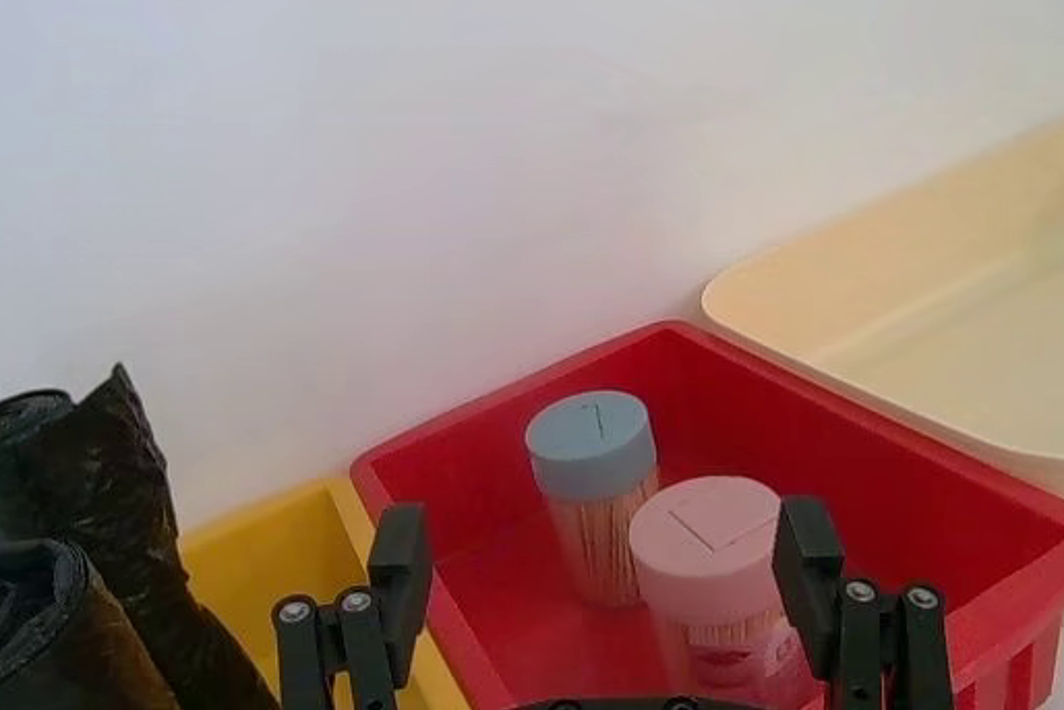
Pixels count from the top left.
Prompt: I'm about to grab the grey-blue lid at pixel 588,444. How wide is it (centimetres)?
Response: About 5 cm.

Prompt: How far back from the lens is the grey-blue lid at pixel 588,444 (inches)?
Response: About 12 in from the camera.

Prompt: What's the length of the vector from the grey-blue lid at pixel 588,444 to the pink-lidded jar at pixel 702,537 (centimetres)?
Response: Approximately 8 cm.

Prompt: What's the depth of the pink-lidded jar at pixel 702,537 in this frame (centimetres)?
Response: Close to 25 cm.

